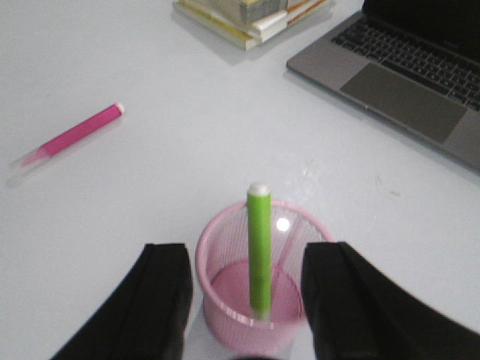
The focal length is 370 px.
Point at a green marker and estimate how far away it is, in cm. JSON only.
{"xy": [259, 199], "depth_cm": 23.2}
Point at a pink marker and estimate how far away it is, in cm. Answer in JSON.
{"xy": [40, 155], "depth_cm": 37.8}
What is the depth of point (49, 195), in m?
0.356
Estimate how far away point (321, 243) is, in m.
0.113
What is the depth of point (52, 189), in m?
0.361
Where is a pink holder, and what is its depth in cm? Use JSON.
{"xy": [222, 247], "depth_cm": 27.1}
